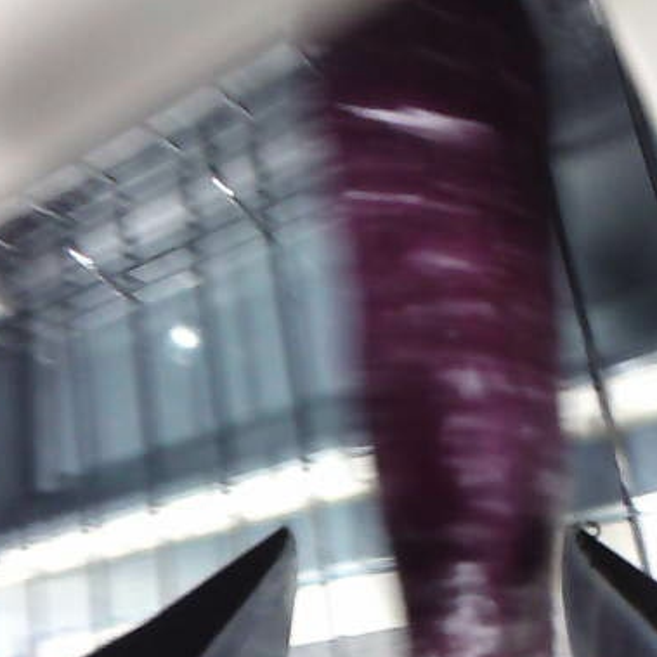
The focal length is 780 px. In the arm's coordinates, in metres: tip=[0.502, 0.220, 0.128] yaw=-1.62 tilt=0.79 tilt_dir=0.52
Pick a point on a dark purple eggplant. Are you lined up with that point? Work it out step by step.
Dark purple eggplant: pixel (446, 418)
Spot straight below the gripper: (434, 547)
Offset right in the image ≈ 0.010 m
Offset up in the image ≈ 0.019 m
Image right, in the arm's axes = (cos(yaw), sin(yaw)) = (cos(-1.62), sin(-1.62)) = (-0.049, -0.999)
Image up, in the arm's axes = (-sin(yaw), cos(yaw)) = (0.999, -0.049)
Move = offset right × image right + offset up × image up = 0.010 × (-0.049, -0.999) + 0.019 × (0.999, -0.049) = (0.018, -0.011) m
Target = tip + move = (0.502, 0.220) + (0.018, -0.011) = (0.520, 0.209) m
Length of the move = √(0.018² + (-0.011)²) = 0.021 m
Lined up (within 0.02 m)? 0.021 ≥ 0.02, so no
